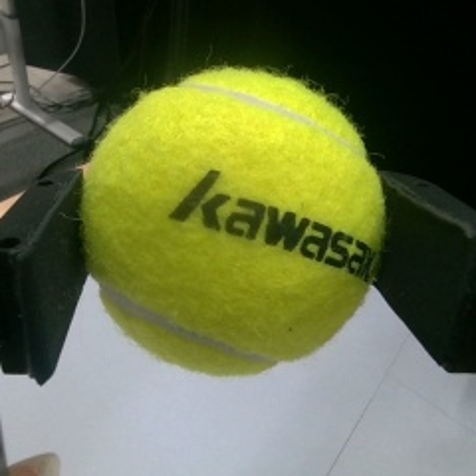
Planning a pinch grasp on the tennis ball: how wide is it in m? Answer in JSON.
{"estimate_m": 0.056}
